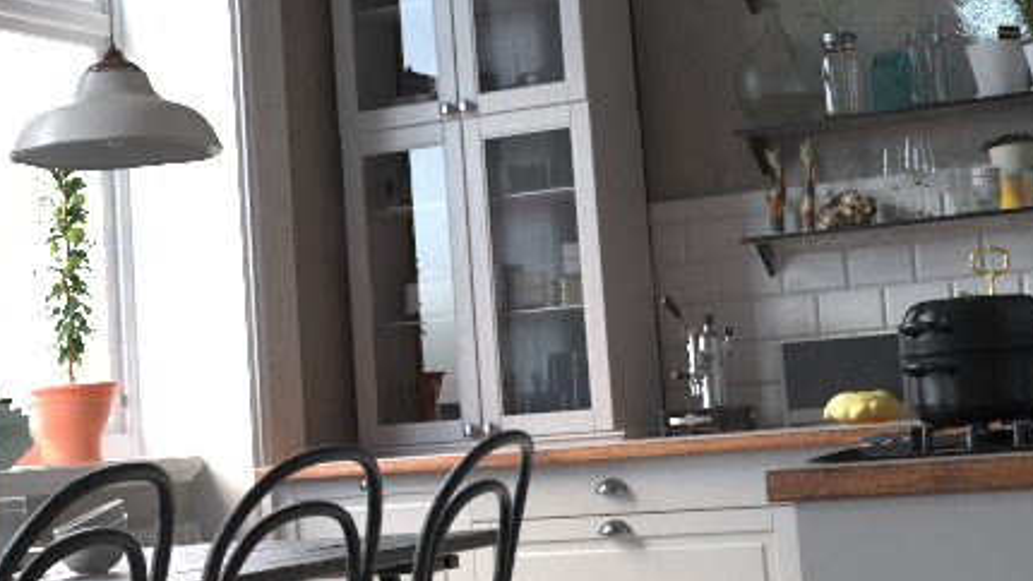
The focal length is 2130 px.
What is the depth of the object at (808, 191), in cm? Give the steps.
Edges: (808, 141), (806, 232)
Physical size ≈ 25.0 cm
Size in pixels = √((808 - 806)² + (232 - 141)²) = 91 px
Depth = focal length × physical size / size in pixels = 2130 × 25.0 / 91 = 585.2 cm
